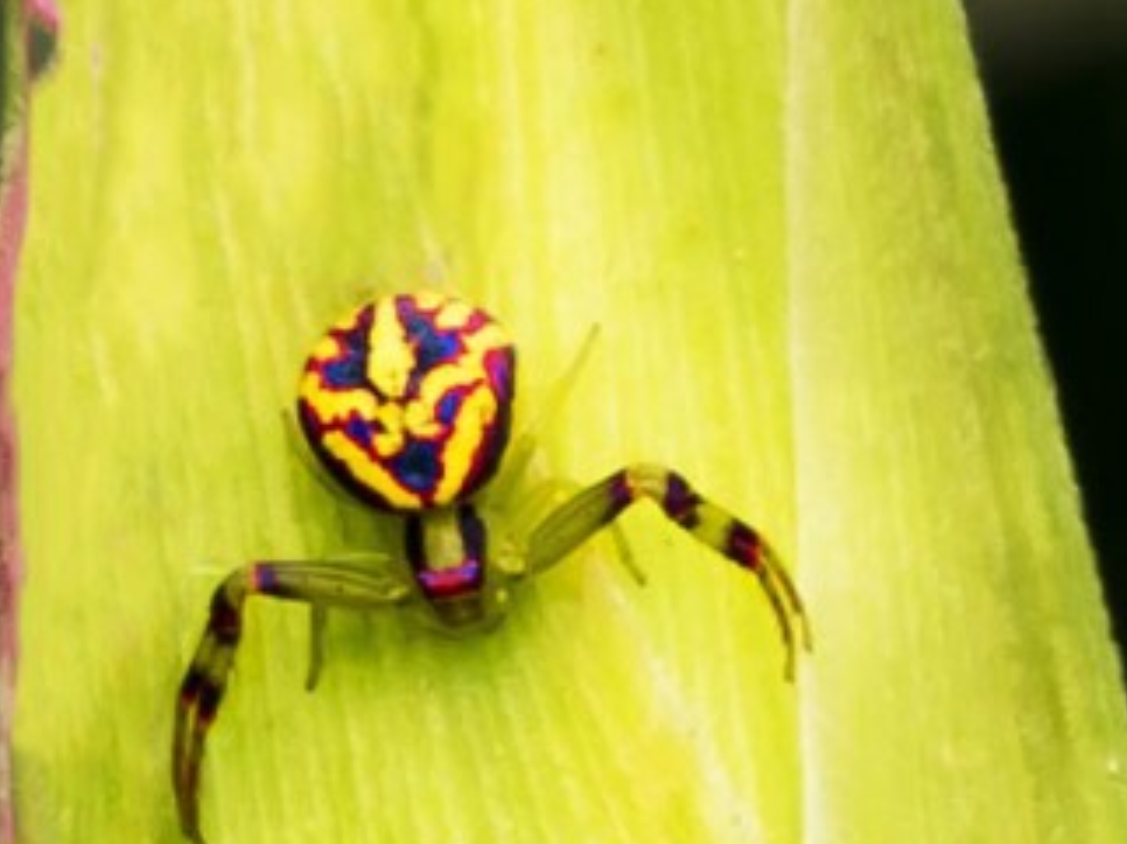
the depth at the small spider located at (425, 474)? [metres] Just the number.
0.091
